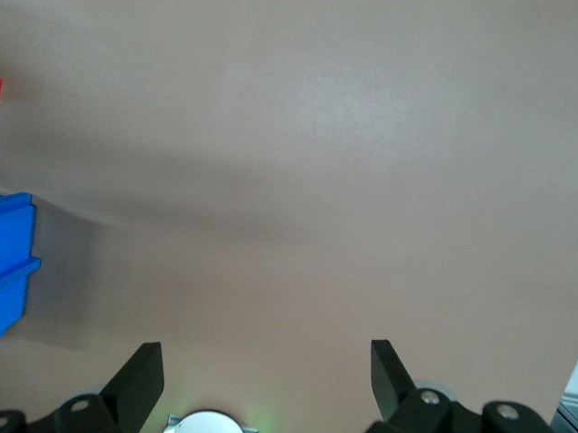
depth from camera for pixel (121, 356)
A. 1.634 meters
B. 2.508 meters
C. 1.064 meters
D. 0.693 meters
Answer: D
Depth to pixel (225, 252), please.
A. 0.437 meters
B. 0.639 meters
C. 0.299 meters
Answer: B
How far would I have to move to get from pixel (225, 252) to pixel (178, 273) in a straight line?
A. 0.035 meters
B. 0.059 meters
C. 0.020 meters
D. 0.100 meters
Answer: D
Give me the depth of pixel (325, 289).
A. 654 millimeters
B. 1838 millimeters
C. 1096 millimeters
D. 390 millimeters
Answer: A
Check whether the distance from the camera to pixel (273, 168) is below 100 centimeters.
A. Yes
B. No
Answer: A
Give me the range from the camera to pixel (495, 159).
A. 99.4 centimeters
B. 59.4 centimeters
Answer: B
